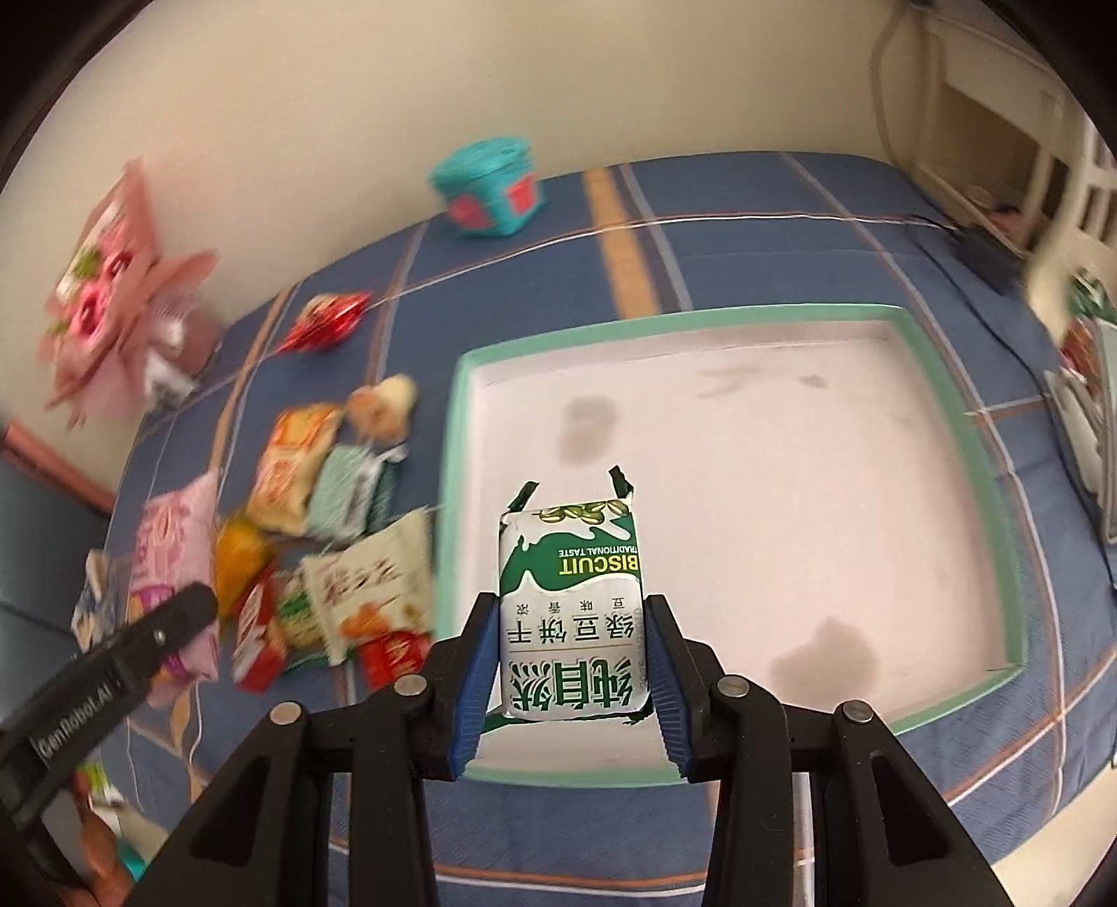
Which direction would be a mistaken instruction for sliding from the red candy packet located at column 331, row 316 over to the green-and-white biscuit packet located at column 572, row 599 in this image, left or right? Answer: left
If the green-and-white biscuit packet located at column 572, row 599 were nudged slightly to the left from the camera's view, would the green-and-white biscuit packet located at column 572, row 599 and the red candy packet located at column 331, row 316 end up further apart or closer together? Answer: closer together
Of the green-and-white biscuit packet located at column 572, row 599 and the red candy packet located at column 331, row 316, is the red candy packet located at column 331, row 316 the one that isn't nearer the camera? Answer: yes
